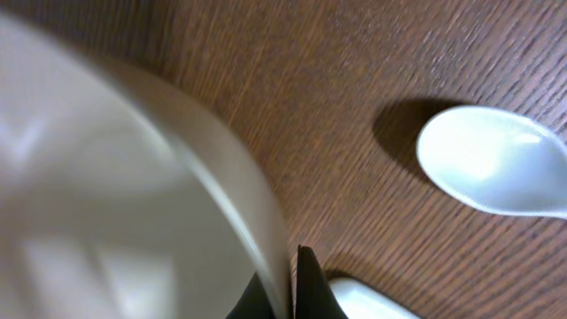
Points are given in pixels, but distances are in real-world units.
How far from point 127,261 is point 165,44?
0.11 metres

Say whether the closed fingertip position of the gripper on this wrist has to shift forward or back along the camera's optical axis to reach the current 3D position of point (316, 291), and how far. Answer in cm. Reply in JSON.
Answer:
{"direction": "back", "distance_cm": 2.9}

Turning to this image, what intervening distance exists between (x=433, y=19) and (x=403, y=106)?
0.096 ft

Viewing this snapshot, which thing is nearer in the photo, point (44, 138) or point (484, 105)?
point (484, 105)

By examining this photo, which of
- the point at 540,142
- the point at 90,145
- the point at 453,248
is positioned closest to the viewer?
the point at 540,142

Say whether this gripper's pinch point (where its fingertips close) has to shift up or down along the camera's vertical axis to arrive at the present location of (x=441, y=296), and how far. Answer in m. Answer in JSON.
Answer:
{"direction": "down", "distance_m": 0.025}

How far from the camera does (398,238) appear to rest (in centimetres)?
12.0

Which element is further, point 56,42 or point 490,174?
point 56,42

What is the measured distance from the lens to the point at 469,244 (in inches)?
4.50

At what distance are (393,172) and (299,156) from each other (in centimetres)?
3.8

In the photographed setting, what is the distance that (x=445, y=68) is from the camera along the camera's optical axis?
97mm

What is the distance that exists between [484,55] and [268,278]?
98 millimetres

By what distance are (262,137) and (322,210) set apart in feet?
0.13

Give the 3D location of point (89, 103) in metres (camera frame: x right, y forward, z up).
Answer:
(-0.087, 0.129, 0.025)

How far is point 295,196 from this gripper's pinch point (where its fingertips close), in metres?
0.04

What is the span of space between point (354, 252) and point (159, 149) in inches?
3.92

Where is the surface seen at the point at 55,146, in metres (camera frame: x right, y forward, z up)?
(-0.109, 0.137, 0.006)

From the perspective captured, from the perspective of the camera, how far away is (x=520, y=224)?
0.354 feet

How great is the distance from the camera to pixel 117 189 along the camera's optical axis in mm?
142

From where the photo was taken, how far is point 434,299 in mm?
125

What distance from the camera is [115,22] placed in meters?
0.12

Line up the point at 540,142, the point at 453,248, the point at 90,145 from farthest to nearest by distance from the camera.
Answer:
1. the point at 90,145
2. the point at 453,248
3. the point at 540,142

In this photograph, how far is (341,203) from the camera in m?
0.12

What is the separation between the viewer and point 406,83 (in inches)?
3.98

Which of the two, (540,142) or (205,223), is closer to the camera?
(540,142)

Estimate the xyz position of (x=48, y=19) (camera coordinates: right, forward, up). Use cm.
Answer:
(-9.9, 12.2, 5.9)

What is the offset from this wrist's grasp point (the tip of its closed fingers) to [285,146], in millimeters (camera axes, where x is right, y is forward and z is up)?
(2, 23, 40)
